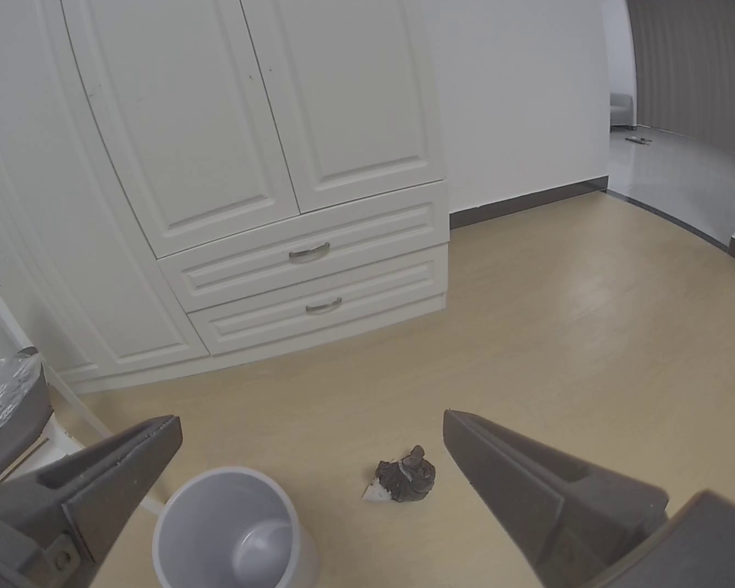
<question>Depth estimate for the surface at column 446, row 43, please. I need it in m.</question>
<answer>~0.977 m.</answer>
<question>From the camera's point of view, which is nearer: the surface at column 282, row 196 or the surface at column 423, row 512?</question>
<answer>The surface at column 423, row 512.</answer>
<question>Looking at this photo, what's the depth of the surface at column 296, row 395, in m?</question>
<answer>~0.774 m.</answer>
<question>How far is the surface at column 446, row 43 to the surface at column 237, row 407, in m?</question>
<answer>~1.608 m.</answer>
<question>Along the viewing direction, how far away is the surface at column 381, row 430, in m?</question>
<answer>~0.665 m.</answer>
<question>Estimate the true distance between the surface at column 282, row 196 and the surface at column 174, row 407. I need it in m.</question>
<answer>~0.743 m.</answer>
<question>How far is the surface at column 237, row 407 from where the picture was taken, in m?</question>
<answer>~0.749 m.</answer>
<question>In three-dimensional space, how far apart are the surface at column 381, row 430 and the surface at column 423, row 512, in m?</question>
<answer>~0.213 m.</answer>
